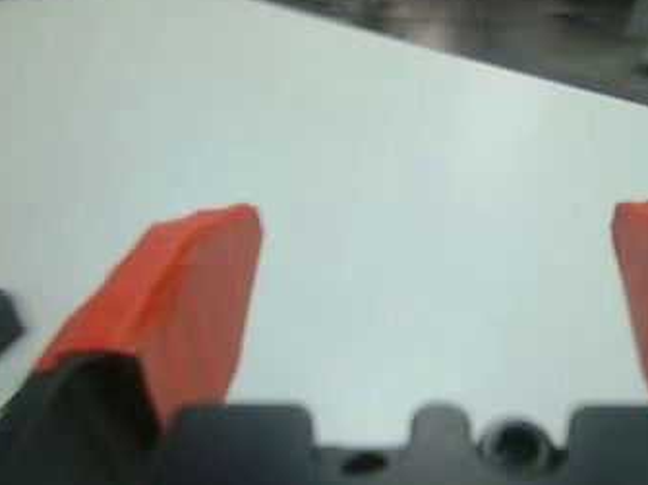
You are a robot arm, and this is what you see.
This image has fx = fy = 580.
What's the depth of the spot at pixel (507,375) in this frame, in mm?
264 millimeters.
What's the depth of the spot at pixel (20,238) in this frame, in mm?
363 millimeters.
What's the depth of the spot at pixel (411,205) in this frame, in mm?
393 millimeters.
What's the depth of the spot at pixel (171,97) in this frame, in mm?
540 millimeters.
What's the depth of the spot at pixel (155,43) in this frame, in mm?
660 millimeters.
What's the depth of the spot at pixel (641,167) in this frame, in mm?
443 millimeters.
